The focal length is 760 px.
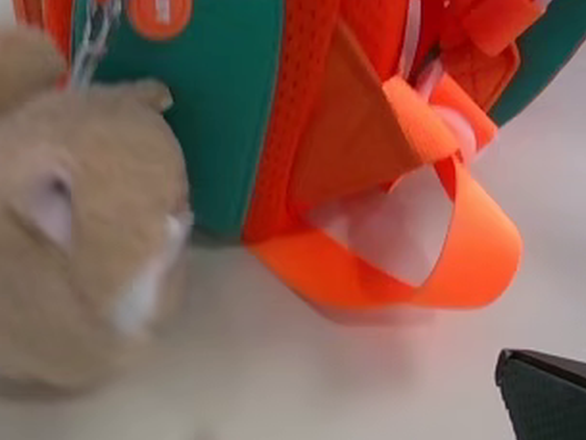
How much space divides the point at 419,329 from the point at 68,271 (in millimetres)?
136

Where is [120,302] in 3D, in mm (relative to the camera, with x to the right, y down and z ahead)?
(-39, 19, 170)

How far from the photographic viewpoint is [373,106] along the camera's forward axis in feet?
0.678

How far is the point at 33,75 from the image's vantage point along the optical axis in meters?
0.190

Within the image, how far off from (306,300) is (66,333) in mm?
106

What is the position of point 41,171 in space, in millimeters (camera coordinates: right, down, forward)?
(-52, -10, 154)

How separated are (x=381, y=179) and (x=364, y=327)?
5.6 centimetres

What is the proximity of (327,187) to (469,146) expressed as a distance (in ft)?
0.151

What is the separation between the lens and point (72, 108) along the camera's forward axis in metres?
0.176

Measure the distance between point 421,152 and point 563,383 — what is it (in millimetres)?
129

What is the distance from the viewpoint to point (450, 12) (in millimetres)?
249

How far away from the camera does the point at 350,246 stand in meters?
0.258

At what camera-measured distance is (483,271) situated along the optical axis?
230 millimetres

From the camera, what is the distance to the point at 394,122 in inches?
8.24

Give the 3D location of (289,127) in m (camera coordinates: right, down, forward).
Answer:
(-0.002, -0.024, 0.208)

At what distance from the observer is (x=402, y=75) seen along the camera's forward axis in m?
0.242

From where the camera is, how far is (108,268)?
165mm
